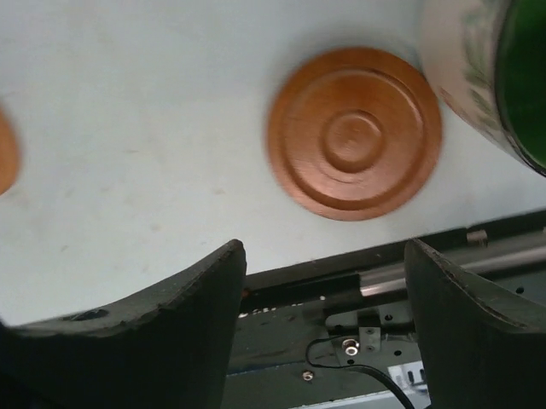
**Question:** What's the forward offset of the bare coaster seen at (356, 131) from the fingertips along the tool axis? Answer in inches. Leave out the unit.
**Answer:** 3.9

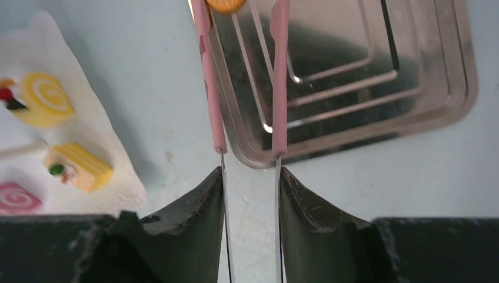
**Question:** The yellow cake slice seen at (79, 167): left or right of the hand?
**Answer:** left

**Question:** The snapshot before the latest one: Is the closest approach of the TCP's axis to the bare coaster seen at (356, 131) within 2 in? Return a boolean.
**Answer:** true

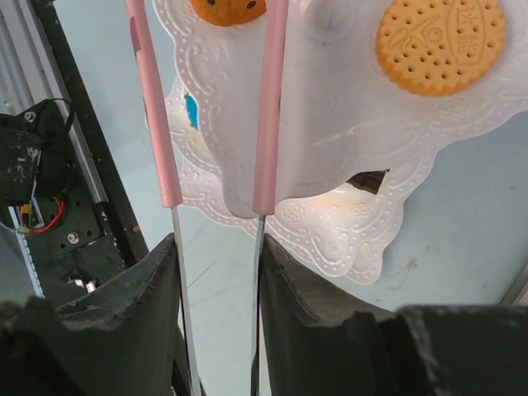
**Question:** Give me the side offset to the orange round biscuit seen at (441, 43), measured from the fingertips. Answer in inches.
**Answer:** right 3.5

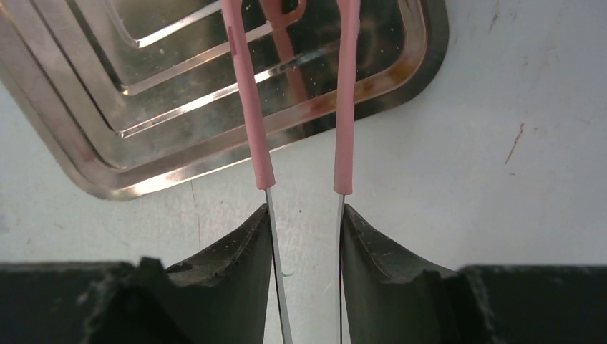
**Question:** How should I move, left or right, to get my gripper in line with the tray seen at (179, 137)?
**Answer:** left

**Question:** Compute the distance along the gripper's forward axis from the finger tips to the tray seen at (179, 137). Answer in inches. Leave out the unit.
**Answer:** 2.7

